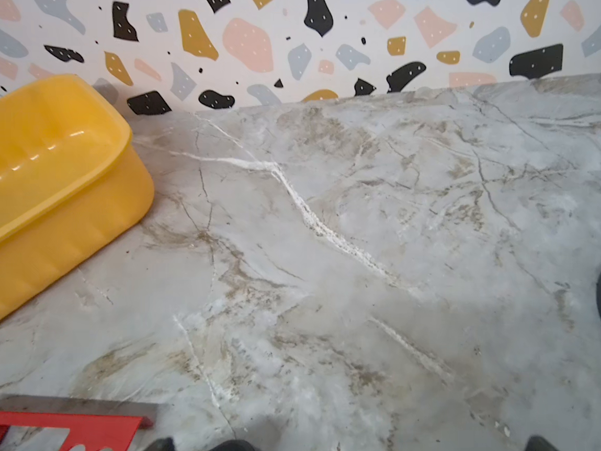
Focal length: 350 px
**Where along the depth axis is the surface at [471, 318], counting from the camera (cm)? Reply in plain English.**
The range from the camera to the surface at [471, 318] is 22.7 cm.

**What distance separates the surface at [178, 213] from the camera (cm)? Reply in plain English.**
The distance between the lens and the surface at [178, 213] is 37.6 cm.

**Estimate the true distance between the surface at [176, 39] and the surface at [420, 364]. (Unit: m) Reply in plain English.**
A string stretched from the surface at [176, 39] to the surface at [420, 364] would measure 0.447 m.

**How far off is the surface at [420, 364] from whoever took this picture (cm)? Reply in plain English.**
The surface at [420, 364] appears at a camera distance of 21.8 cm.

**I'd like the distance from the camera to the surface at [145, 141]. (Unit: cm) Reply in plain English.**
In camera coordinates, the surface at [145, 141] has a depth of 48.6 cm.

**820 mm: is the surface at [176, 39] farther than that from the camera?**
No.

